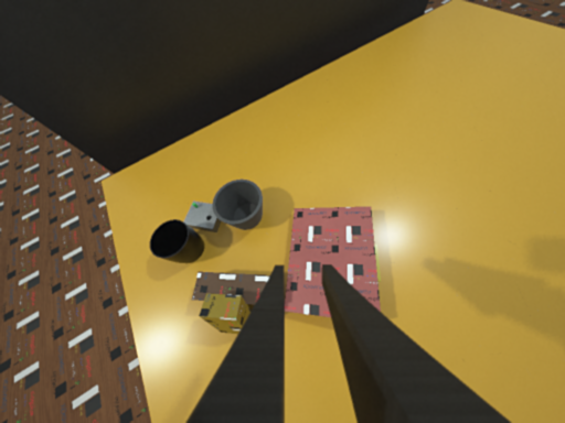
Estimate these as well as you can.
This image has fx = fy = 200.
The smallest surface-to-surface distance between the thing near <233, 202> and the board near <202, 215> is 12 millimetres.
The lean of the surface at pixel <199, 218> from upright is 90°.
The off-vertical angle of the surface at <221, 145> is 90°.
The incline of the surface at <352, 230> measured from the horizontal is 9°.
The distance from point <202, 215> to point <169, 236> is 64 millimetres.
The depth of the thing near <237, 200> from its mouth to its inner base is 57 millimetres.
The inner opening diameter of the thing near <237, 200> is 74 millimetres.
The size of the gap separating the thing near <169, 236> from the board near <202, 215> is 9 millimetres.
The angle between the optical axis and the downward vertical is 27°.
